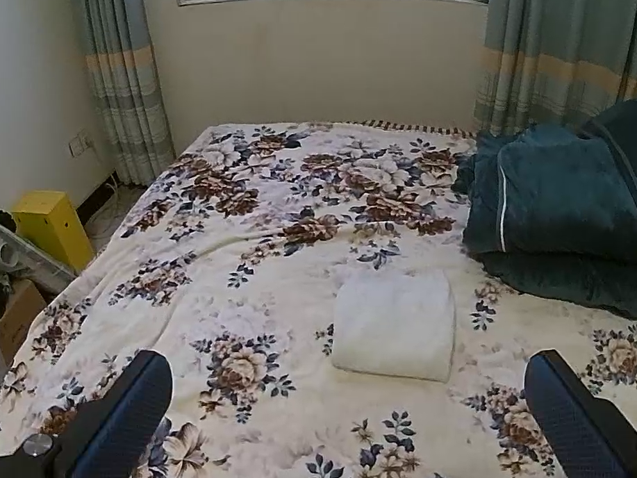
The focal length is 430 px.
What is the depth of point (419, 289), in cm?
98.4
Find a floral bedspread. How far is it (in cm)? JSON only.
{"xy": [274, 450], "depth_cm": 68.7}
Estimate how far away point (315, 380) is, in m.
0.81
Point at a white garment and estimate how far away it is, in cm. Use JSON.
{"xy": [395, 326], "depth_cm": 90.5}
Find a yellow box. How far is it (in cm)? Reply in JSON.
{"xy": [55, 226], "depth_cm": 149.9}
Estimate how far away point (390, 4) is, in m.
1.54
